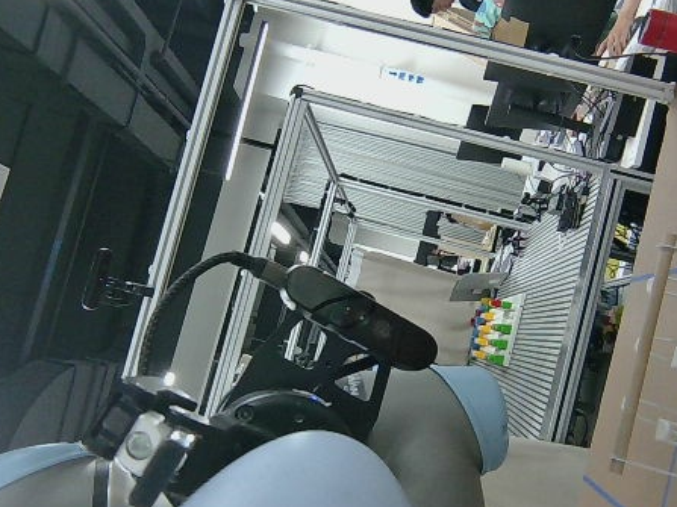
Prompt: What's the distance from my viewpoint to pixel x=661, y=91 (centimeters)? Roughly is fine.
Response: 137

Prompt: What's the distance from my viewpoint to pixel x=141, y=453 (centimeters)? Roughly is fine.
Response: 25

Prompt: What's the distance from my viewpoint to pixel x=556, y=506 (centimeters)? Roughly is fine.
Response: 165

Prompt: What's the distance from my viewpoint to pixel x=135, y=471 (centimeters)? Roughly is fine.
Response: 24

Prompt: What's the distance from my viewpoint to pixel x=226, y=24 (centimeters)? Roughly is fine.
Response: 147

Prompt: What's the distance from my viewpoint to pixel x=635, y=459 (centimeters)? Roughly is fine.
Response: 108

